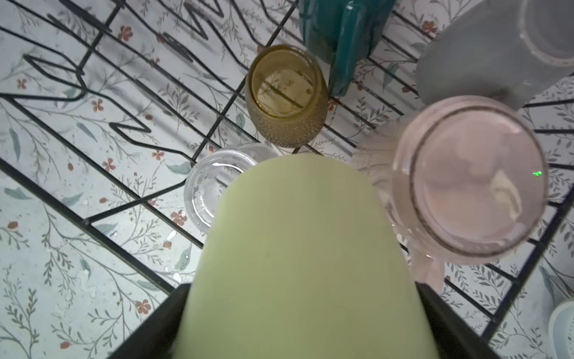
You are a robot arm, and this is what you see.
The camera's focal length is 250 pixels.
Along the camera's viewing axis, the spot at pixel (418, 98) is 10 inches out.
The camera is separated from the spot at pixel (315, 3) by 6 inches.
The spot at pixel (512, 242) has a depth from the camera of 5 inches.
Depth comparison of the spot at pixel (103, 96) and the spot at pixel (290, 254): the farther is the spot at pixel (103, 96).
The camera sees the spot at pixel (456, 199) at a depth of 5 inches.
The spot at pixel (44, 3) lies at roughly 11 inches from the camera.
The distance of the spot at pixel (418, 98) from the spot at pixel (315, 3) is about 6 inches.
